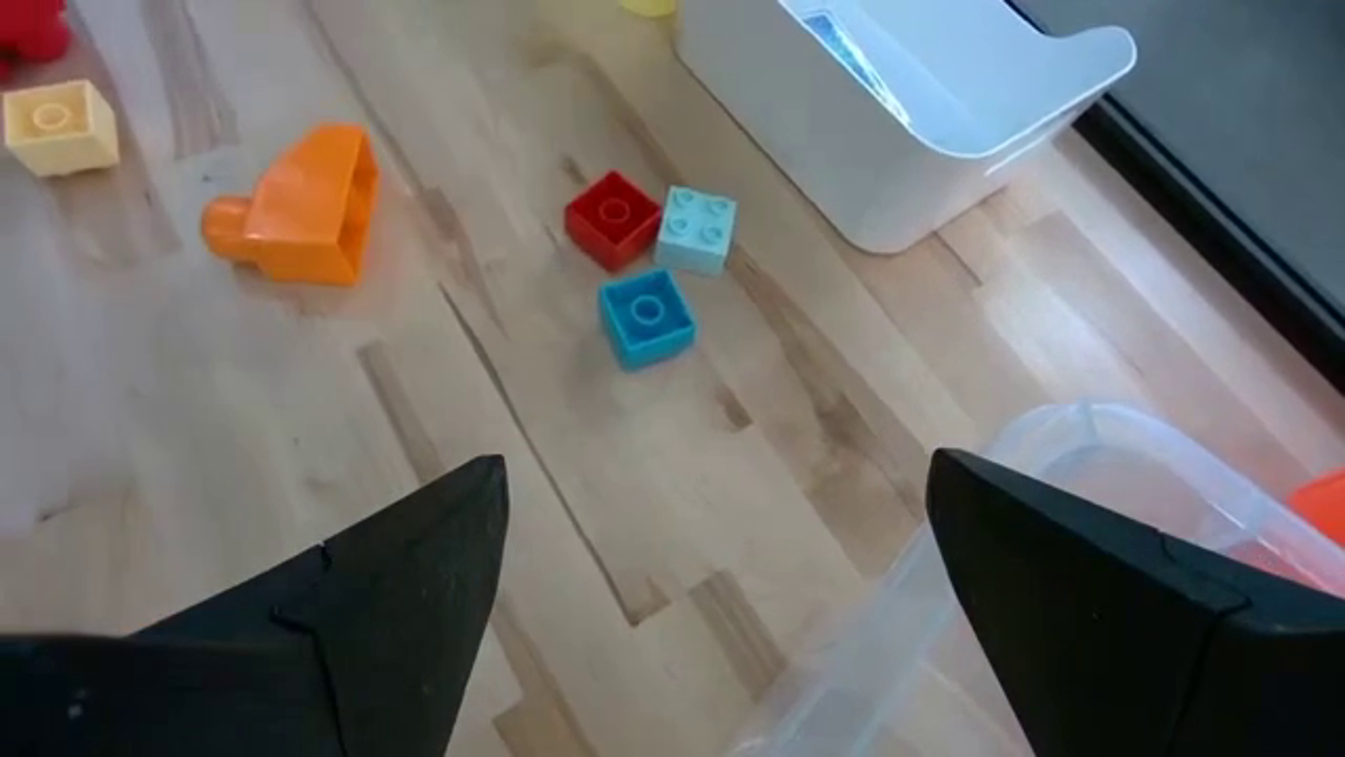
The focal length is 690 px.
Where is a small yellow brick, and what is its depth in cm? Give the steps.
Position in the image: (57, 116)
Endpoints: (52, 86), (67, 173)
Apparent span = √((67 - 52)² + (173 - 86)²) = 88 px
True span ≈ 3.7 cm
Depth = focal length · true span / apparent span = 690 · 3.7 / 88 = 29.0 cm
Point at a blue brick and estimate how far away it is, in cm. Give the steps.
Position in the image: (642, 303)
Endpoints: (633, 278), (662, 359)
Apparent span = √((662 - 633)² + (359 - 278)²) = 86 px
True span ≈ 3.6 cm
Depth = focal length · true span / apparent span = 690 · 3.6 / 86 = 28.9 cm
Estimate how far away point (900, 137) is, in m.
0.272
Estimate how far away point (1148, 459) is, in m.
0.140
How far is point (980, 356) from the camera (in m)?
0.323
